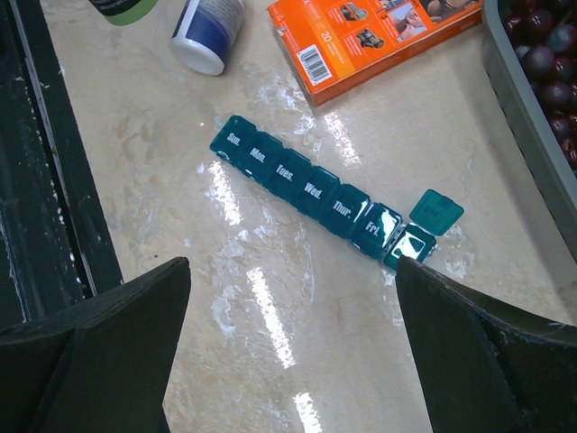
### Give the along-axis distance from the fingertip plane to the pill bottle near [205, 33]. Answer in centimetres.
23.5 cm.

### What distance separates the teal pill-organizer strip near [343, 207] from the camera? Answer in centimetres.
28.1 cm.

### how far left or right do the fingers have to go to be in line with the pill bottle near [205, 33]
Answer in centimetres.
Left: 7.7 cm.

### What direction, left or right, puts the gripper in line with the teal pill-organizer strip near [343, 207]?
Right.

